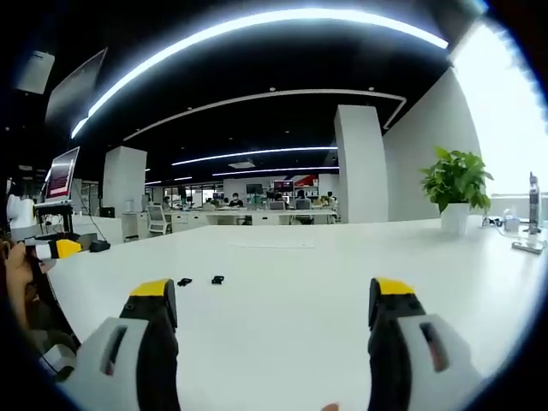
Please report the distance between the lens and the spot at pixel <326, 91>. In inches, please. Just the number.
93.1
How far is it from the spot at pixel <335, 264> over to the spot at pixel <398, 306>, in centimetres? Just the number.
37.6
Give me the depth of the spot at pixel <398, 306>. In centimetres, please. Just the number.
6.8
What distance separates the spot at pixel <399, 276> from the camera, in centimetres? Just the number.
29.0
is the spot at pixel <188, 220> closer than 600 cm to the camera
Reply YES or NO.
YES
